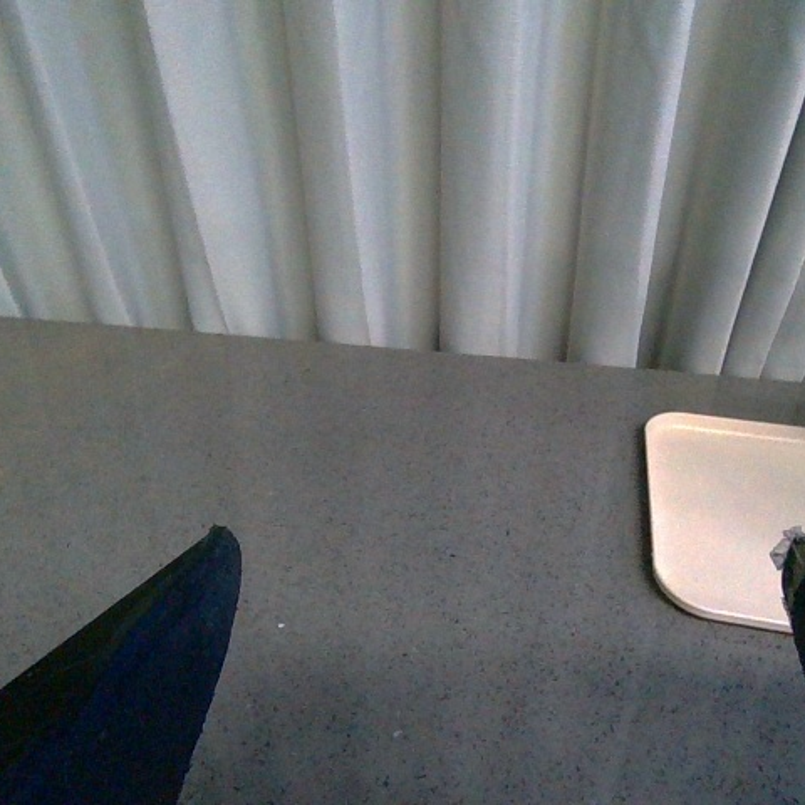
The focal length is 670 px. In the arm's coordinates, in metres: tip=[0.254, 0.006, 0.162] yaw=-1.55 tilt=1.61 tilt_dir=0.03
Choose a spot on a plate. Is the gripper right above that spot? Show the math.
Plate: pixel (732, 505)
Where the gripper would land: below the image
Error right in the image ≈ 0.208 m
Error up in the image ≈ 0.323 m
Image right, in the arm's axes = (cos(yaw), sin(yaw)) = (cos(-1.55), sin(-1.55)) = (0.021, -1.000)
Image up, in the arm's axes = (-sin(yaw), cos(yaw)) = (1.000, 0.021)
Move = error right × image right + error up × image up = 0.208 × (0.021, -1.000) + 0.323 × (1.000, 0.021) = (0.327, -0.201) m
New position = tip + move = (0.254, 0.006) + (0.327, -0.201) = (0.581, -0.195) m
Distance to move = √(0.327² + (-0.201)²) = 0.384 m
Lined up (within 0.02 m)? 0.384 ≥ 0.02, so no
